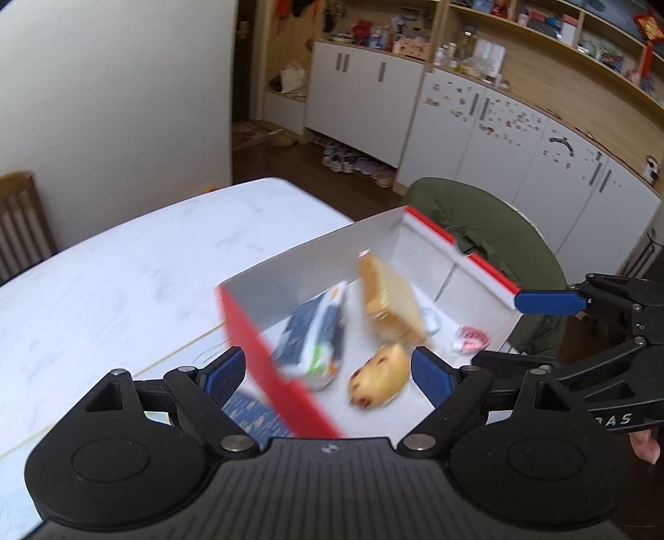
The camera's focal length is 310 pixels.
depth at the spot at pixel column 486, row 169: 5.3 feet
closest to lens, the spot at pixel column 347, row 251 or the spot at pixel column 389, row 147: The spot at pixel column 347, row 251
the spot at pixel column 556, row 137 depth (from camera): 4.0 feet
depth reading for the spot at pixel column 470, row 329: 1.2 feet
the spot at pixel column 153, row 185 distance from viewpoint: 3.5 feet
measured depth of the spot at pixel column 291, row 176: 7.2 feet
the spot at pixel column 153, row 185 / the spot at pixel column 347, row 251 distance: 3.5 feet
